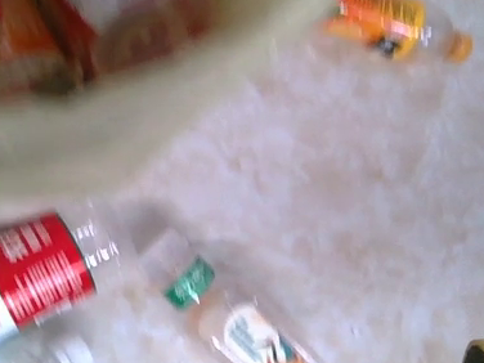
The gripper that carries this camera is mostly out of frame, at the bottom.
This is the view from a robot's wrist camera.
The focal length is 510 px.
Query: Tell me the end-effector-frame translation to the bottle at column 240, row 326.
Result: Right: 10 millimeters, down: 180 millimeters, forward: 205 millimeters.
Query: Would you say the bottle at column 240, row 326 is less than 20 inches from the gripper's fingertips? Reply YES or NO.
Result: YES.
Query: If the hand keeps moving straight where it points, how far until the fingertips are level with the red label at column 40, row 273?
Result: 185 millimeters.
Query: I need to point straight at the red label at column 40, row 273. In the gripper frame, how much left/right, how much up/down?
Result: Left: 115 millimeters, down: 120 millimeters.
